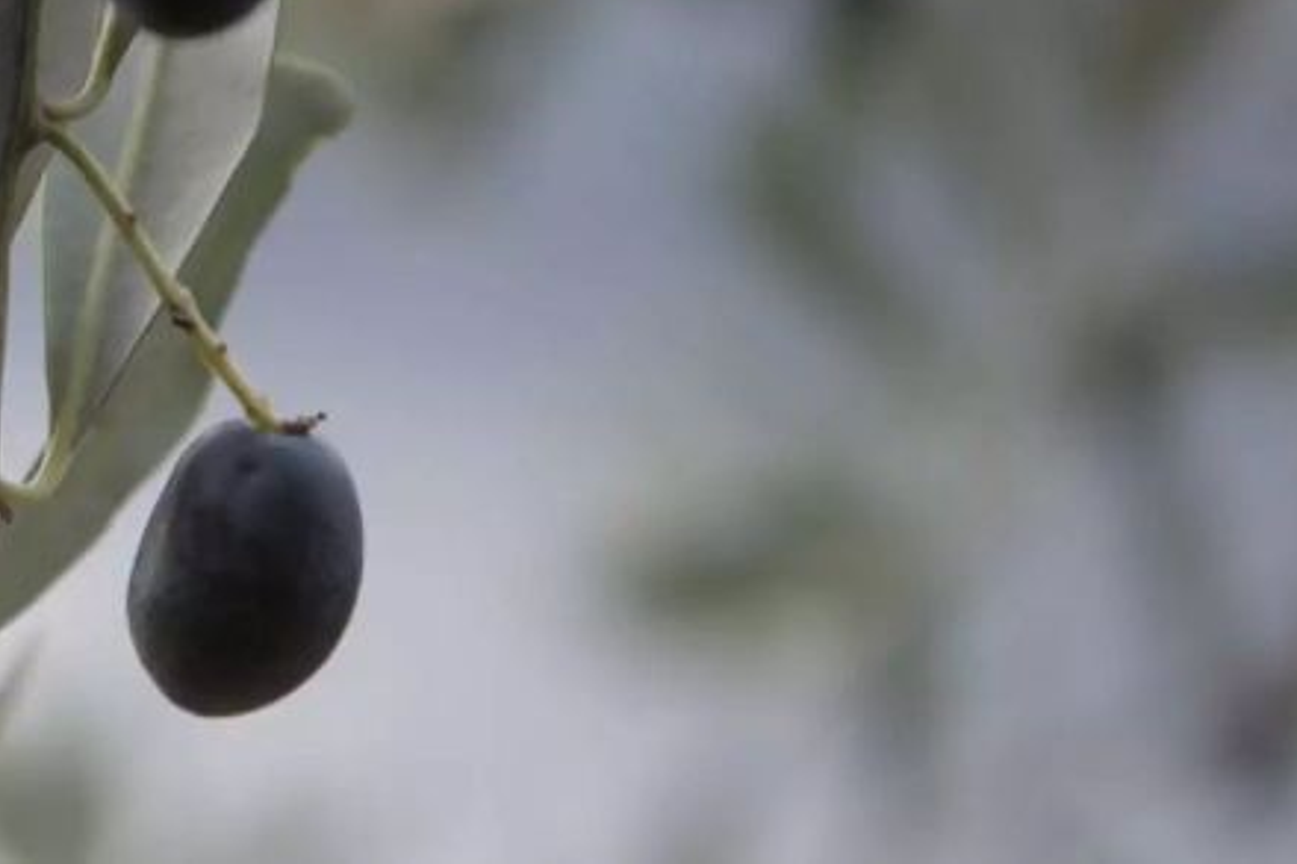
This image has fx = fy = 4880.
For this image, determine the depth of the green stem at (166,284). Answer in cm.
31.8 cm
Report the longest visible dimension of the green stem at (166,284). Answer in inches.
1.0 in
